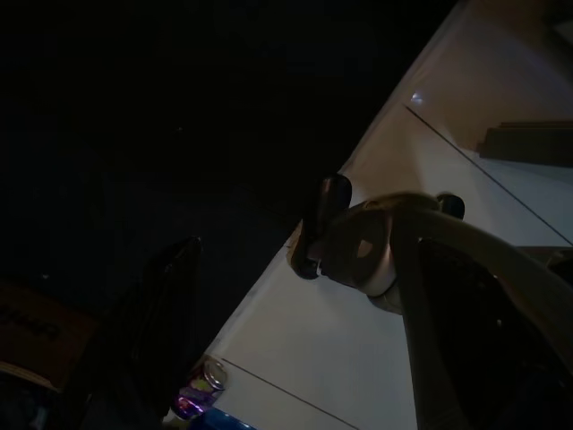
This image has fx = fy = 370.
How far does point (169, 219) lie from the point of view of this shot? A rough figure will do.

Roughly 61 centimetres.

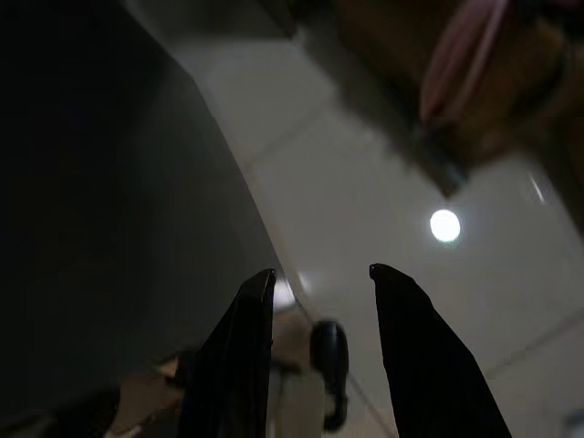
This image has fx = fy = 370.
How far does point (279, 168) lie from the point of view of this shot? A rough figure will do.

Roughly 74 centimetres.

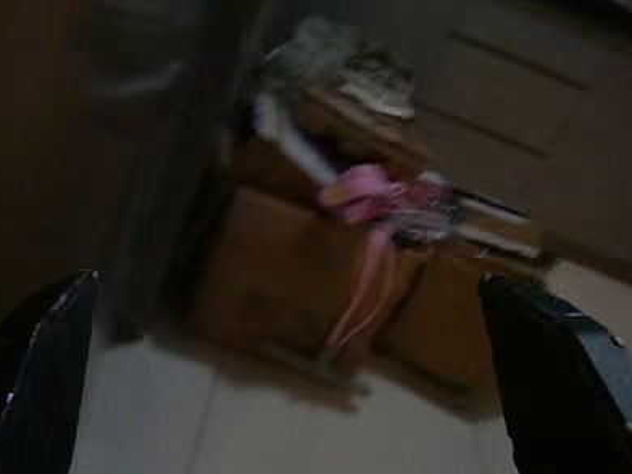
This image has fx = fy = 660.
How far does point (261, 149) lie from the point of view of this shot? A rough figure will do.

Roughly 104 centimetres.

